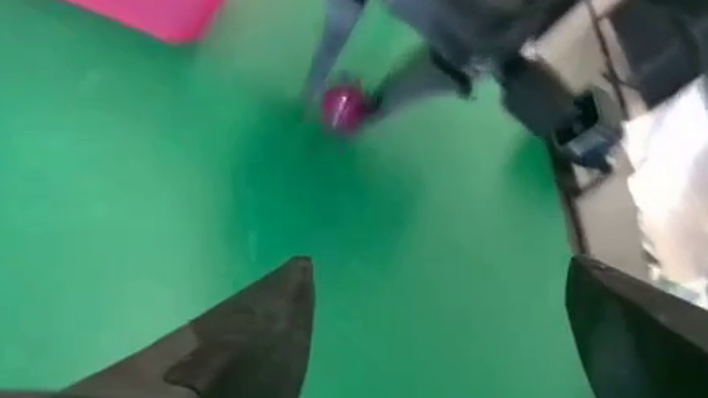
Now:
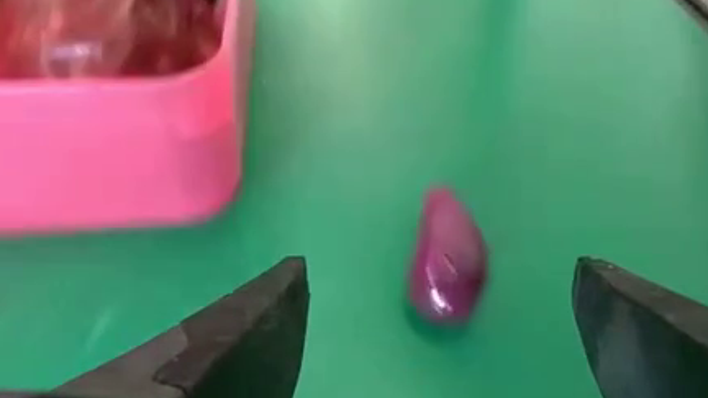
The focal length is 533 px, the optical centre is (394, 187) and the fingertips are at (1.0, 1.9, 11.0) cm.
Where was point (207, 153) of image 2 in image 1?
[205, 4]
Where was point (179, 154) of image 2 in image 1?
out of view
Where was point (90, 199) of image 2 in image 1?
out of view
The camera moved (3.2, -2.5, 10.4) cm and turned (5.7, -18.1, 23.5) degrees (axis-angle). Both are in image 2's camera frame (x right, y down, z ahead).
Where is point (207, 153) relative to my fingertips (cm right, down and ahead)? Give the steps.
In image 1: (205, 4)
Lens distortion: small
With the camera's turn undone = (205, 4) rotated by (-5.7, 18.1, -23.5) degrees = (338, 120)
Disparity in x = 338 - 207 = 131 px
Pixels from centre = 338 - 394 = -56 px
Depth = (focal length × move right - pixels from centre × move ahead) / disparity = (533 × 3.2 - (-56) × 10.4) / 131 = (1705.6 - (-582.4)) / 131 = 2288 / 131 = 17.5 cm
Right of the camera = (x - centre x) × depth / focal length = (207 - 394) × 17.5 / 533 = -6.1 cm
Down from the camera = (y - centre y) × depth / focal length = (153 - 187) × 17.5 / 533 = -1.1 cm
Offset = (right, down, depth) - fingertips = (-6.1, -1.1, 17.5) - (1.0, 1.9, 11.0) = (-7.1, -3.0, 6.5) cm
Would the fingertips close on that exact spot? no
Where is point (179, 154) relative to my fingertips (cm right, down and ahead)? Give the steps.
In image 1: out of view, so can't triangulate
Depth ≈ 16.7 cm
Right of the camera = (x - centre x) × depth / focal length = (179 - 394) × 16.7 / 533 = -6.7 cm
Down from the camera = (y - centre y) × depth / focal length = (154 - 187) × 16.7 / 533 = -1.0 cm
Offset = (right, down, depth) - fingertips = (-6.7, -1.0, 16.7) - (1.0, 1.9, 11.0) = (-7.7, -2.9, 5.7) cm
Would the fingertips close on that exact spot? no
